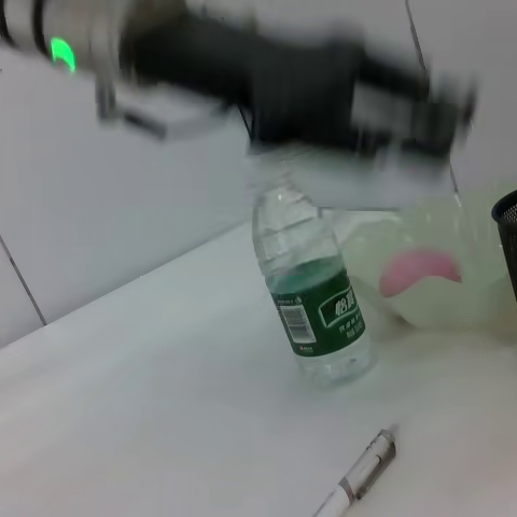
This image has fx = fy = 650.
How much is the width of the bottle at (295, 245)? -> 0.057 meters
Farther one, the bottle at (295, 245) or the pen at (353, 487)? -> The bottle
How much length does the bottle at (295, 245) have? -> 0.161 meters
